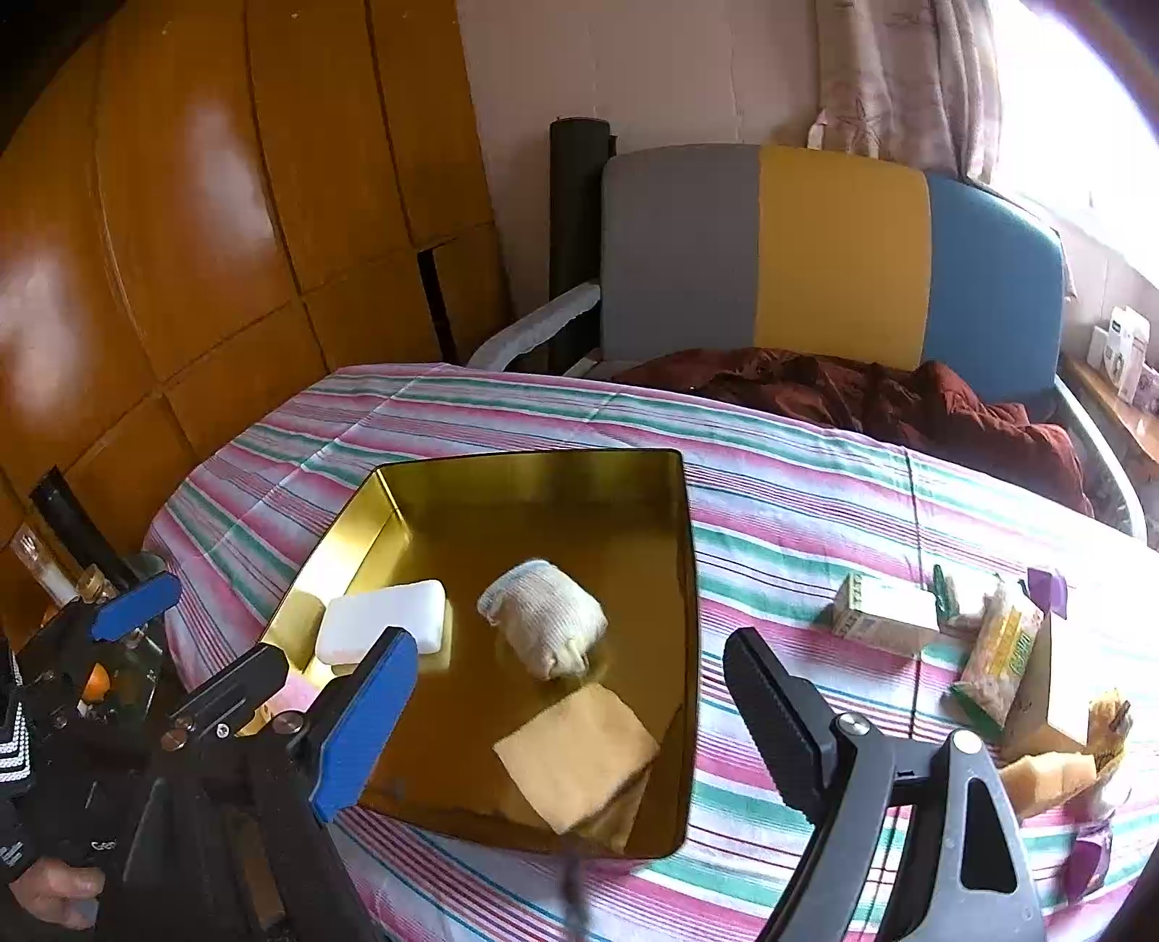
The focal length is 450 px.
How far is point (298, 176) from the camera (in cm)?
65.2
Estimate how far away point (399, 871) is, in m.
0.170
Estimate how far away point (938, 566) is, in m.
0.258
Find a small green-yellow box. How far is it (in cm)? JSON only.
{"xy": [881, 611], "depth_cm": 22.0}
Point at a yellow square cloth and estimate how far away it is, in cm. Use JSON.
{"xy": [576, 754], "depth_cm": 18.2}
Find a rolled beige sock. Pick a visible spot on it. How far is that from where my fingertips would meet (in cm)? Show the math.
Where the fingertips would meet: pixel (573, 627), depth ≈ 12.9 cm
Rolled beige sock: pixel (544, 614), depth ≈ 25.0 cm
Ahead = object depth - fingertip depth = 25.0 - 12.9 = 12.1 cm
Right of the fingertips ≈ -1.5 cm
Down from the fingertips ≈ 2.6 cm
Total distance = √(ahead² + right² + down²) = √(12.1² + (-1.5)² + 2.6²) = 12.5 cm
